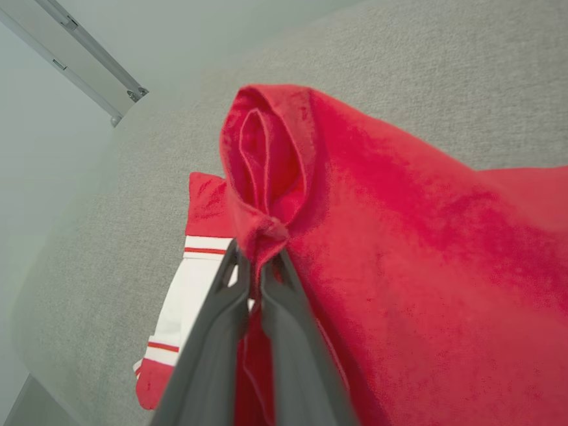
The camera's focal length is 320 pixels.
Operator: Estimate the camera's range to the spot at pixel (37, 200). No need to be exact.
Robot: Approx. 75 cm.
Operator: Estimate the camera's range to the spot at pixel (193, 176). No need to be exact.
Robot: Approx. 29 cm.
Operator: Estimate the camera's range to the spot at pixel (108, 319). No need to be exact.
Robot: Approx. 28 cm.
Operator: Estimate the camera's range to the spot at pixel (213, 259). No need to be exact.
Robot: Approx. 23 cm.
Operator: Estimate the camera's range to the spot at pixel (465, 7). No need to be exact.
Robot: Approx. 26 cm.
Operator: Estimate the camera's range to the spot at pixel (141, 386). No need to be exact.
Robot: Approx. 22 cm.
